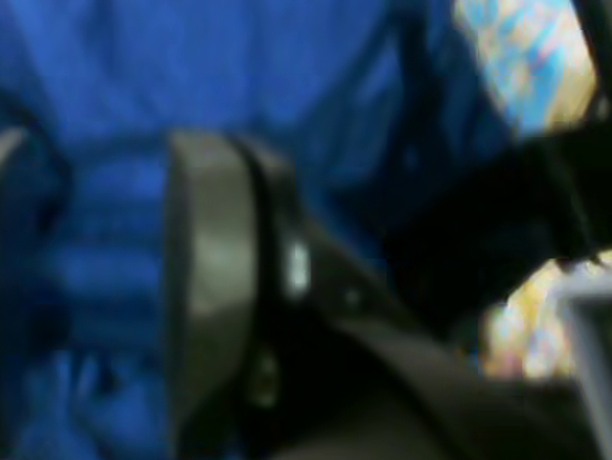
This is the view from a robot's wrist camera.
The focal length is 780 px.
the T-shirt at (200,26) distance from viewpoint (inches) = 9.3
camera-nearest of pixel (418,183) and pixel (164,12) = pixel (164,12)
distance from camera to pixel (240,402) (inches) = 3.8
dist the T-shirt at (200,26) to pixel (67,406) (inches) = 4.7
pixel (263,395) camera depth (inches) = 3.8
